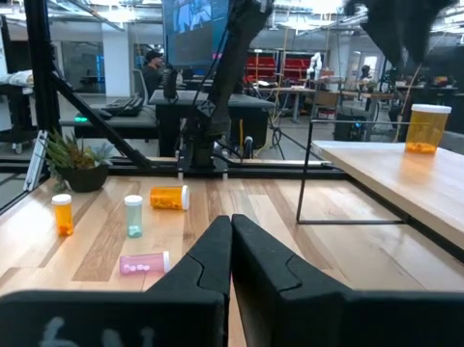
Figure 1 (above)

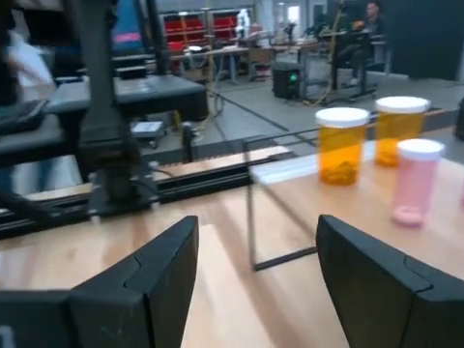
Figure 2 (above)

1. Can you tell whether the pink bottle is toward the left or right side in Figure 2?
right
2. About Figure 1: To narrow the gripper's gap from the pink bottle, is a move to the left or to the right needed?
left
